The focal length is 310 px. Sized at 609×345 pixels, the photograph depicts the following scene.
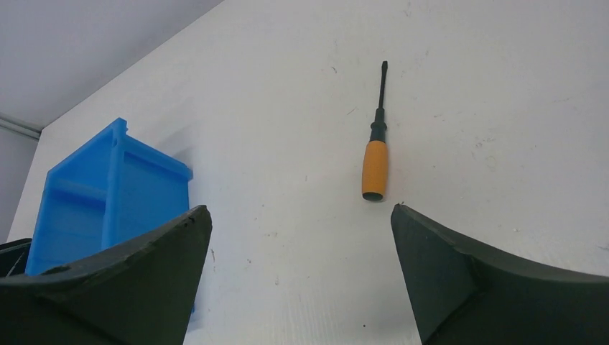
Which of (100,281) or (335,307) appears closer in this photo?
(100,281)

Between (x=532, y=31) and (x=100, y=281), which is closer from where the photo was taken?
(x=100, y=281)

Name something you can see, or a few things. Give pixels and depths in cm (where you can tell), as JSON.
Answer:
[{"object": "screwdriver", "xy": [377, 154], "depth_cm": 28.6}, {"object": "bin", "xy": [108, 187]}]

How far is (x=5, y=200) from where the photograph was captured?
752mm

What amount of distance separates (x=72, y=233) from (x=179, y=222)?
386 mm

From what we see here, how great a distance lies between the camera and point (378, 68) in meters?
0.34

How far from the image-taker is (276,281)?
312 mm

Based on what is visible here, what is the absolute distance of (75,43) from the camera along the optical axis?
2.027ft

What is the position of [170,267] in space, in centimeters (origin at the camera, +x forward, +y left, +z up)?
(10.3, 4.5, -3.1)

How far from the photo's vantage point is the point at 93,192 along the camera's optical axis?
431mm

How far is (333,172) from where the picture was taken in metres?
0.32

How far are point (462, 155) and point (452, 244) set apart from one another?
19.9 cm

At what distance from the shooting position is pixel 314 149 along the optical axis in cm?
34.5

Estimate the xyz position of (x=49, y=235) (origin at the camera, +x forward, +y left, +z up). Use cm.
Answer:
(37.6, 31.3, -7.3)

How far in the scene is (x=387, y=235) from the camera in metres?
0.27

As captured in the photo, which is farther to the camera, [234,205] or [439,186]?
[234,205]

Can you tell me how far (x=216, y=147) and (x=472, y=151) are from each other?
31.5 cm

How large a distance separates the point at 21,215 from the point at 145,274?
0.84 m
